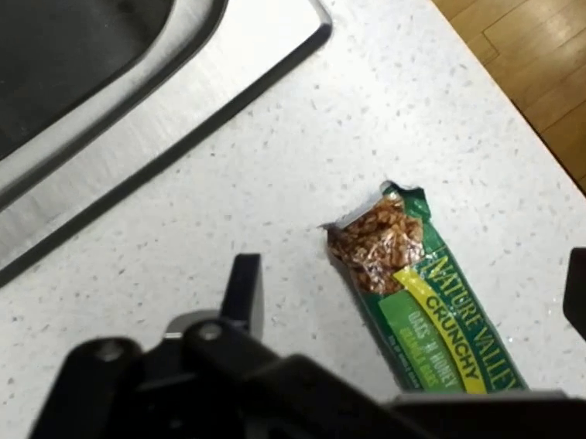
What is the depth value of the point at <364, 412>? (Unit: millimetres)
It's roughly 83 millimetres from the lens.
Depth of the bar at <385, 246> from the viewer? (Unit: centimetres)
Estimated at 23.0 centimetres.
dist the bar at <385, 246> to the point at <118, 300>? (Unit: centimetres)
~12.2 centimetres
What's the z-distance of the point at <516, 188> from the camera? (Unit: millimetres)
Its depth is about 249 millimetres.
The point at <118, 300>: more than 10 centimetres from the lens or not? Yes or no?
yes
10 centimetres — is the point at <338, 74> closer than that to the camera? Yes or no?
no
